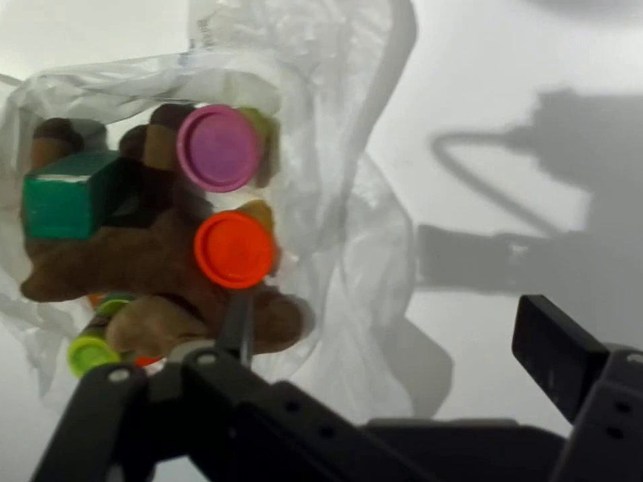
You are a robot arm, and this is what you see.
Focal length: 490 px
Which sits in front relative to the camera, point (515, 96) or point (459, 428)? point (459, 428)
Point (103, 122) is less than 20 cm from camera, true? Return a boolean. false
I need the actual distance from point (459, 428) to point (542, 84), not the on-screen one. 24.7 cm
Looking at this photo, what's the depth of point (290, 378)? 36.0 cm
Find the distance between point (542, 84) and the camera. 28.7 cm
Find the depth of point (608, 58). 27.6 cm
